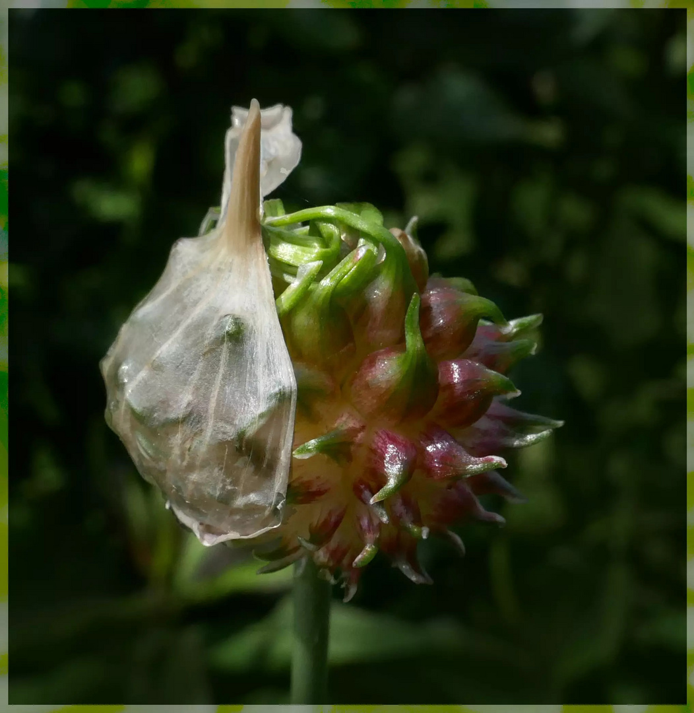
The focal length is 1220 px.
- estimated width of the cluster of buds @ (316, 377) (cm): 2.7
- estimated width of the dried husk @ (211, 371) (cm): 1.2
- approx. length of the dried husk @ (211, 371) (cm): 2.8
